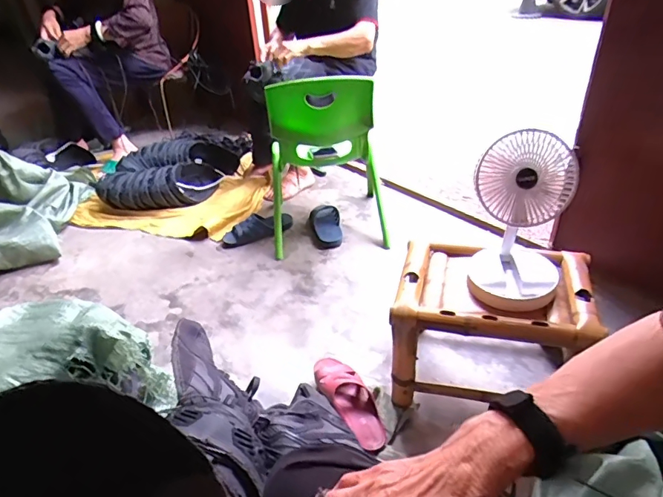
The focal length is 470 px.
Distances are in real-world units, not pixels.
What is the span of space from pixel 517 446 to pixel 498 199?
1.814 feet

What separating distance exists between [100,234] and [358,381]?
1.188 metres

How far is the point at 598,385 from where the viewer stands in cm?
32.3

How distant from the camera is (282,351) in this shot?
1155 millimetres

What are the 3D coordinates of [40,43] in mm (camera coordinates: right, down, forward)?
(-1213, -855, 1942)

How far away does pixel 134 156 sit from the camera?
1897mm

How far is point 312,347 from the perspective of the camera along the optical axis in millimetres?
1156

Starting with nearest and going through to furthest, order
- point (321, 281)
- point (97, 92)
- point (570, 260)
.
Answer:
point (570, 260) → point (321, 281) → point (97, 92)

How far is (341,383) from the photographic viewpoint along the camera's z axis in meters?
0.964

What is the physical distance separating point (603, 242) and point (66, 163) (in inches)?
88.27

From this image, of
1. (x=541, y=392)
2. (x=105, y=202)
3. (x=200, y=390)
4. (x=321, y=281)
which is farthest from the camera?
(x=105, y=202)

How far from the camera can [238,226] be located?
1571 millimetres

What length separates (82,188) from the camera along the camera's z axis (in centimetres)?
185.4

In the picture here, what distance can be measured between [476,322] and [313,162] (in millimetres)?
742

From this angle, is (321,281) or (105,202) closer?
(321,281)

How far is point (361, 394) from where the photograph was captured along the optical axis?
0.986 meters

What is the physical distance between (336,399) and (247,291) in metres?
0.492

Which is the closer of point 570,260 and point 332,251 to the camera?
point 570,260

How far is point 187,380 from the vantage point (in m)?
0.598

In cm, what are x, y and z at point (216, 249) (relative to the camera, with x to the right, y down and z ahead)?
(-38.3, 0.4, 155.1)

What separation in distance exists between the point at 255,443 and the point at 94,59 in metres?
1.990

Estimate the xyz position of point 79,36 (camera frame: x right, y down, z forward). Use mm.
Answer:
(-1038, -871, 1916)

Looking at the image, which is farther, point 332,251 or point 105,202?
point 105,202
